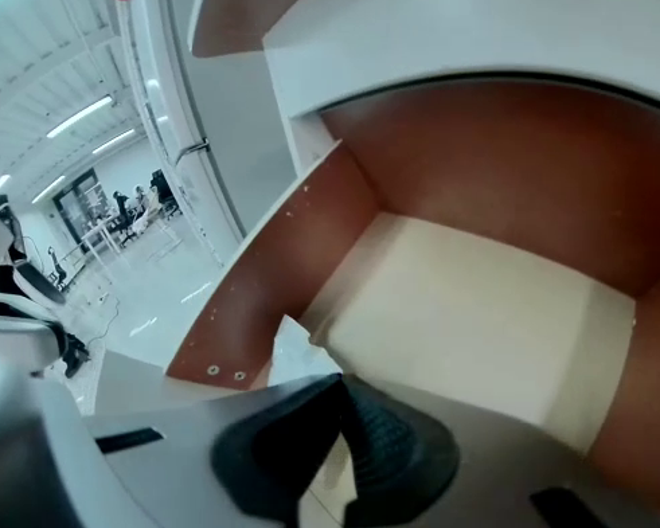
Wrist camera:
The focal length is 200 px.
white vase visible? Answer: Nope.
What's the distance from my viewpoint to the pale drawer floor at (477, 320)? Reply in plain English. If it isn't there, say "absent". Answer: From where the picture was taken, the pale drawer floor at (477, 320) is about 13 centimeters away.
